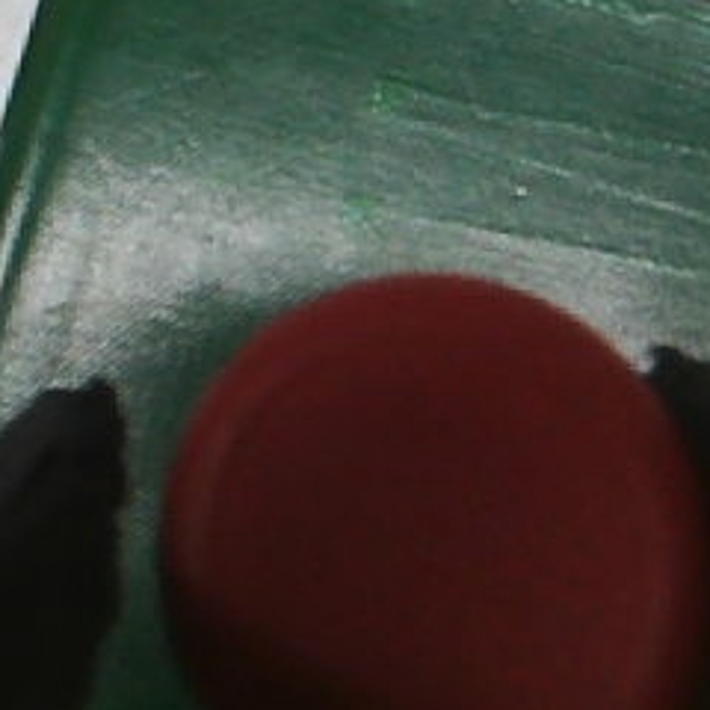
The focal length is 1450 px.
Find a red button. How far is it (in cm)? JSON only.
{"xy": [436, 531], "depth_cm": 9.8}
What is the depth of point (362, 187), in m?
0.178
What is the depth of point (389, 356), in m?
0.102
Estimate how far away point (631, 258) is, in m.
0.177
